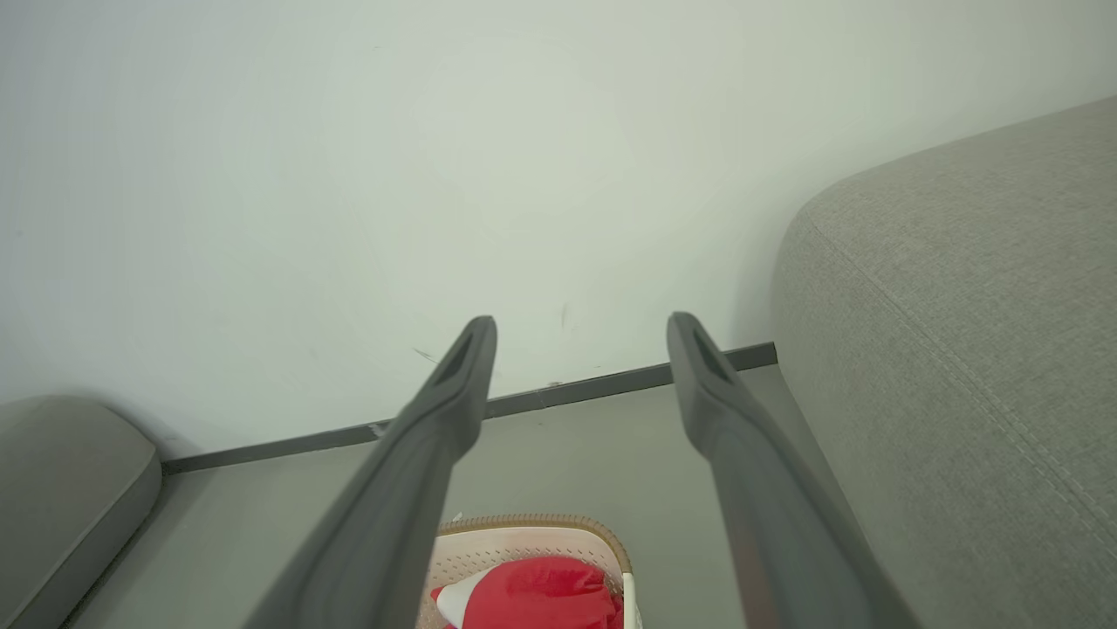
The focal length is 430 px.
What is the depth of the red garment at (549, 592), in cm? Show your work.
Actual span ≈ 14.1 cm
Edges: (466, 592), (608, 592)
Span in pixels = 608 − 466 = 142 px
Distance = focal length × actual span ÷ span in pixels = 430 × 14.1 ÷ 142 = 42.7 cm
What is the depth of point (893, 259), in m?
0.301
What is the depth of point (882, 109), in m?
0.450
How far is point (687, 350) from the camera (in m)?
0.094
